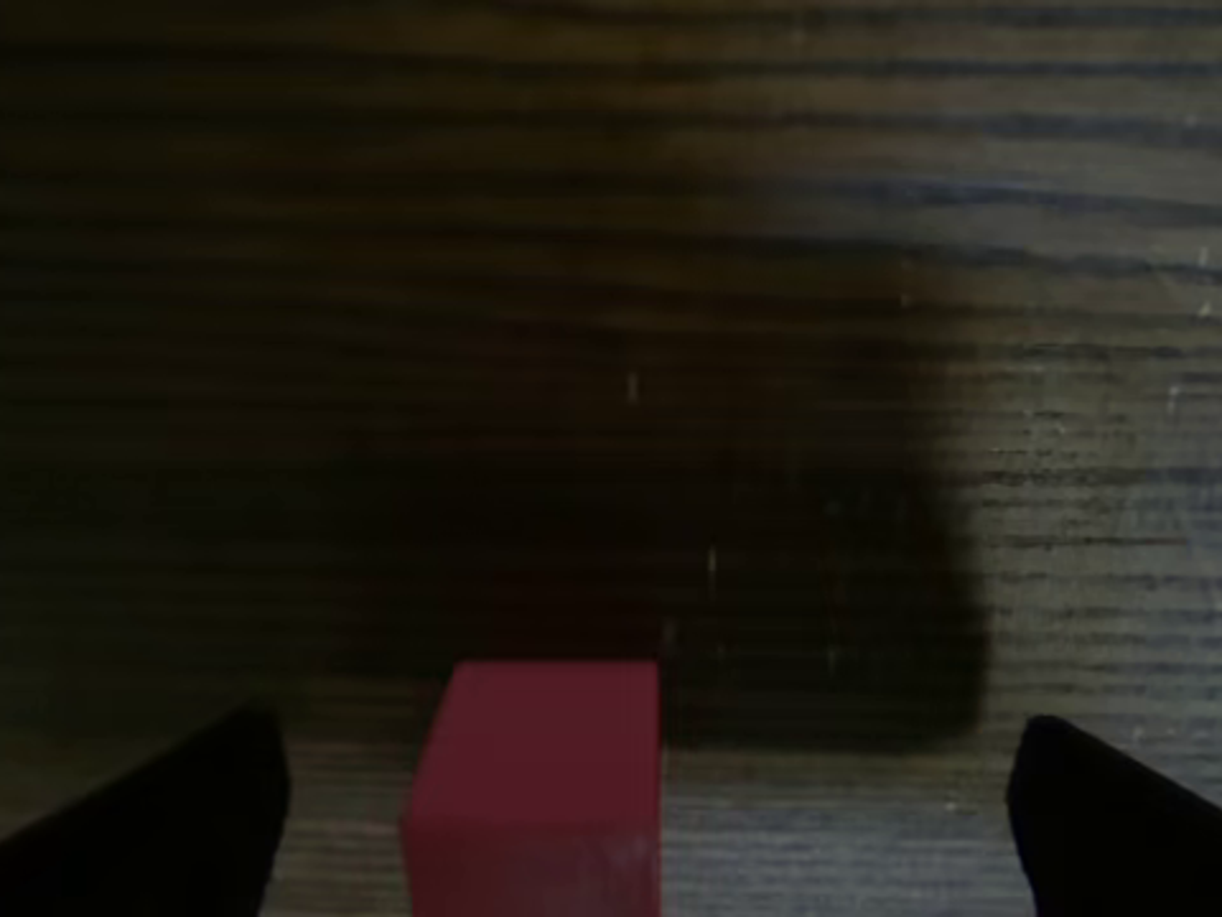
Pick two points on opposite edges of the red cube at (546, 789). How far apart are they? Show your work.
Real size ≈ 2.6 cm
Edges: (413, 789), (660, 789)
Apparent size = 660 - 413 = 247 px
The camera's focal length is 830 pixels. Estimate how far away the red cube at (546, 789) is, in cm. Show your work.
Depth = focal length · real size / apparent size = 830 · 2.6 / 247 = 8.7 cm
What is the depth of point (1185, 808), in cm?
7.3
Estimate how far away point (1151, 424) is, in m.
0.093
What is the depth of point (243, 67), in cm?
8.4
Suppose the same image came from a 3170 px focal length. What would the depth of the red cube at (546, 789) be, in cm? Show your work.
Depth = focal length · real size / apparent size = 3170 · 2.6 / 247 = 33.4 cm
